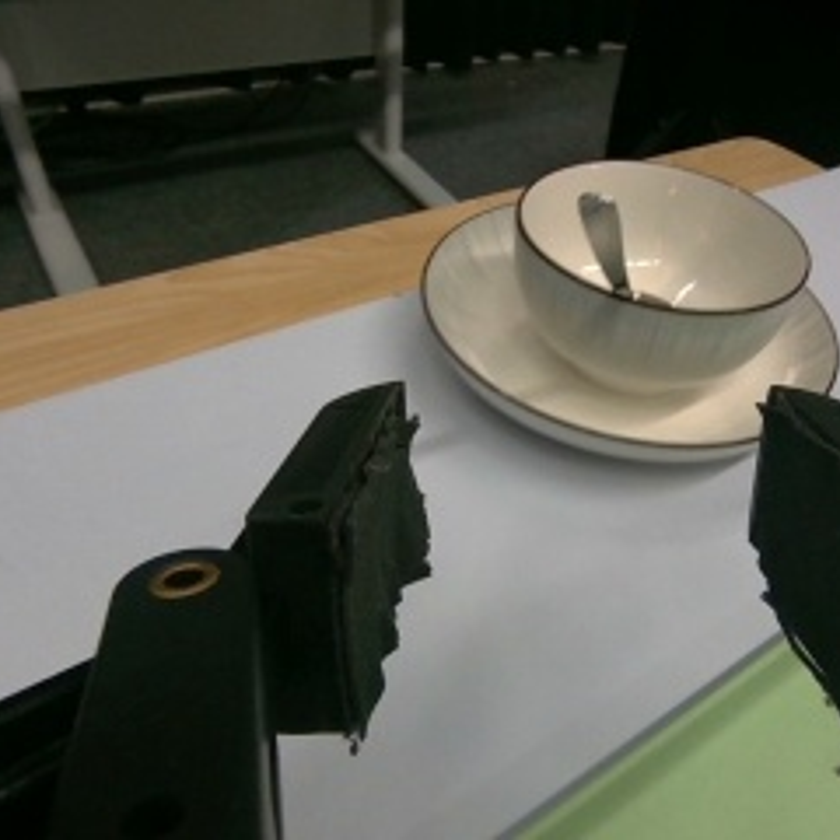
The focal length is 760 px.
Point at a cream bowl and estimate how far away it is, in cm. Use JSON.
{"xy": [719, 260], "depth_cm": 32.9}
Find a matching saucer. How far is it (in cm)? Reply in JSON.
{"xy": [698, 425], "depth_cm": 30.6}
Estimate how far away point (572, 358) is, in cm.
29.6
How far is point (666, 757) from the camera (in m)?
0.210
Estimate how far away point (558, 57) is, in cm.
257.8
